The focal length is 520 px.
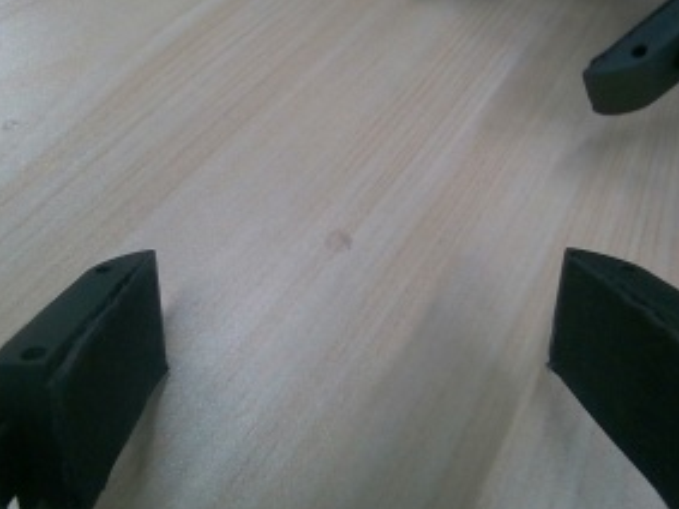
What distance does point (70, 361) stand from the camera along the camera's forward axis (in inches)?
2.38

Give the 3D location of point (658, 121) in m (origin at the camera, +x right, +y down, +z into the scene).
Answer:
(0.100, -0.042, 0.169)

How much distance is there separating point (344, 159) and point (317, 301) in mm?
42

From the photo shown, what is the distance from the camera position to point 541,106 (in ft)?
0.533

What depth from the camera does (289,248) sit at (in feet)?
0.395

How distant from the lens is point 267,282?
0.115 meters

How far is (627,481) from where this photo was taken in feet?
0.353

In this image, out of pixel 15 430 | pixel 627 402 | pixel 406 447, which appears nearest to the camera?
pixel 15 430

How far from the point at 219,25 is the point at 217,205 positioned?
0.067m

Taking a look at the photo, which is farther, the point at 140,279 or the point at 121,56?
the point at 121,56

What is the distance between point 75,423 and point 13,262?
61 millimetres

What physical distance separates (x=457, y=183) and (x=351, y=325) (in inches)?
2.04

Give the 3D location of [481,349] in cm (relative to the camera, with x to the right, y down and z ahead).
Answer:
(3.1, 2.1, 11.7)

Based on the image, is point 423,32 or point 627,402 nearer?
point 627,402

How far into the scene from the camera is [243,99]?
14.2 cm

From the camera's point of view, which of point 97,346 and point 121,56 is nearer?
point 97,346

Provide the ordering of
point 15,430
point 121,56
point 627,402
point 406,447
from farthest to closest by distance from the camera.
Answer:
point 121,56 → point 406,447 → point 627,402 → point 15,430

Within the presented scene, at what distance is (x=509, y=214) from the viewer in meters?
0.138

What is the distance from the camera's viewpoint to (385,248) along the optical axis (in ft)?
0.412

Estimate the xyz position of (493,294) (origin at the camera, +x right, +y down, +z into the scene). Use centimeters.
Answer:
(3.6, 0.9, 12.4)

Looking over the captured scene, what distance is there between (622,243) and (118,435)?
0.420 ft

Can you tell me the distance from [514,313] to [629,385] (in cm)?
4.5

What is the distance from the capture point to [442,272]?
0.410 ft
